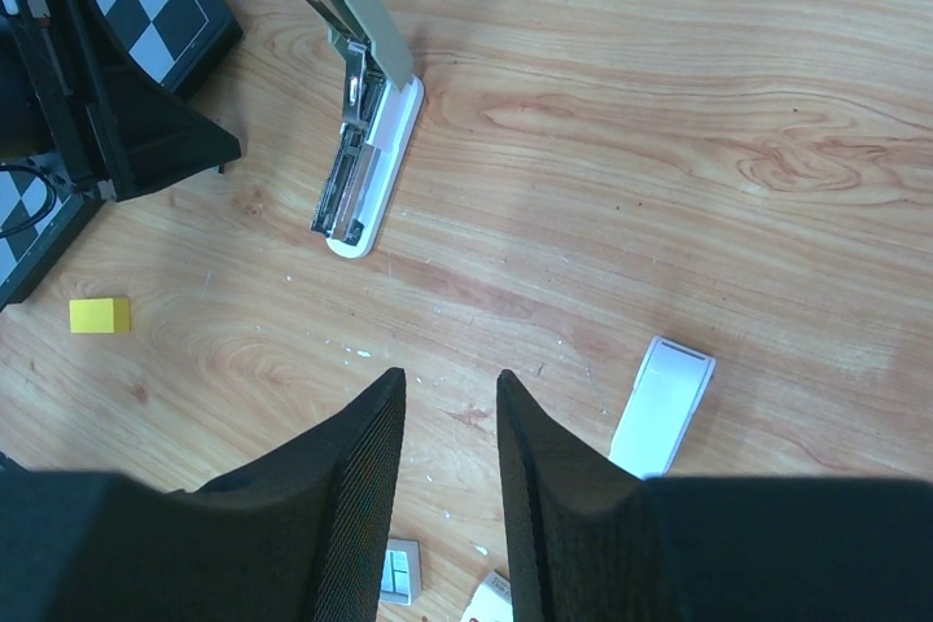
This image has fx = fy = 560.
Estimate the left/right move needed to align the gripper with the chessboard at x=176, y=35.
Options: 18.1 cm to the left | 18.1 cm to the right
18.1 cm to the left
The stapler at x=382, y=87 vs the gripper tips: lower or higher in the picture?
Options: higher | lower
higher
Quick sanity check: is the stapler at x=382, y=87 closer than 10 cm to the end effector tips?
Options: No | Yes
No
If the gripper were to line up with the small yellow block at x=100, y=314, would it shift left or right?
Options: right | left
left
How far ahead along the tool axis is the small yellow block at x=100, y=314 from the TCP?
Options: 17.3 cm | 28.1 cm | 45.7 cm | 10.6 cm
17.3 cm
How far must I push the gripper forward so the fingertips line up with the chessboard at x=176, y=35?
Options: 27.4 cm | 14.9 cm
27.4 cm
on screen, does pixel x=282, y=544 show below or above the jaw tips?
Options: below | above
below
